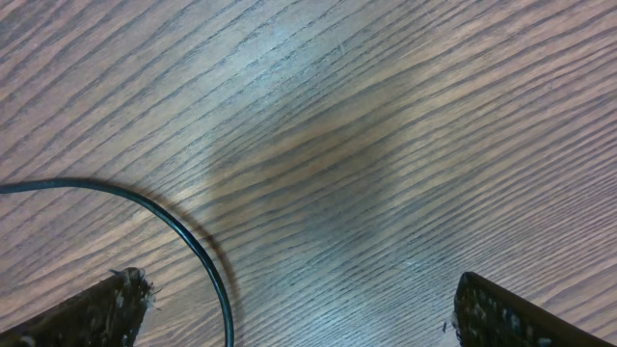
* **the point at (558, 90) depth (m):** 0.169
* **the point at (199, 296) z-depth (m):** 0.190
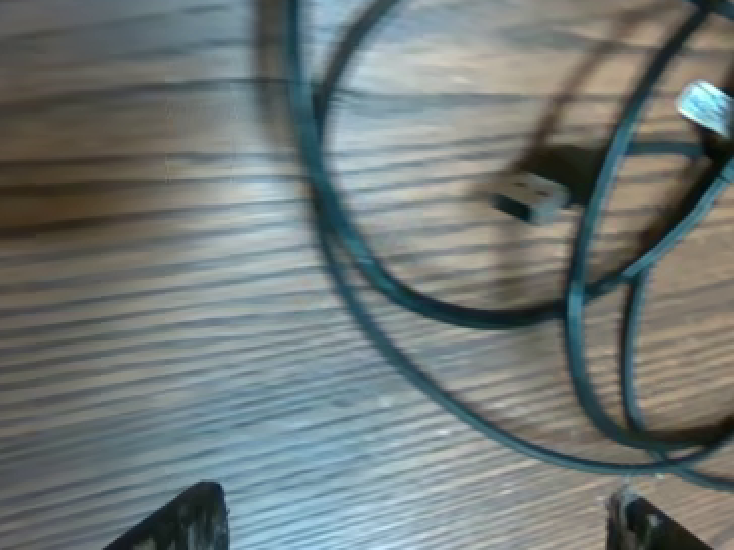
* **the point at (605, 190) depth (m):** 0.160
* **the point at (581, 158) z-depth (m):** 0.162
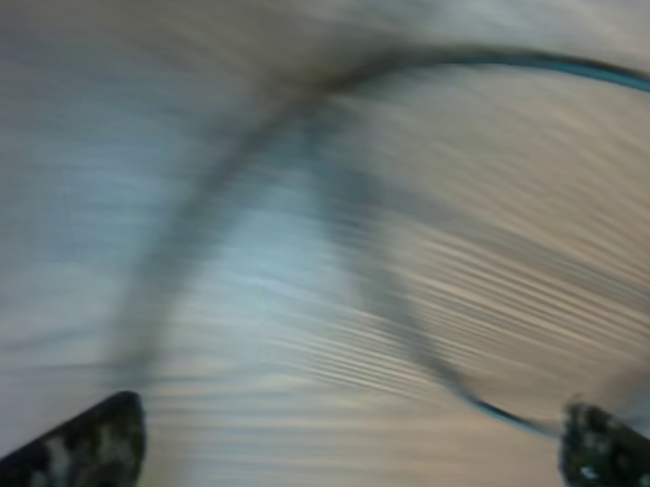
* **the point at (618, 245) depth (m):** 0.168
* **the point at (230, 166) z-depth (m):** 0.140
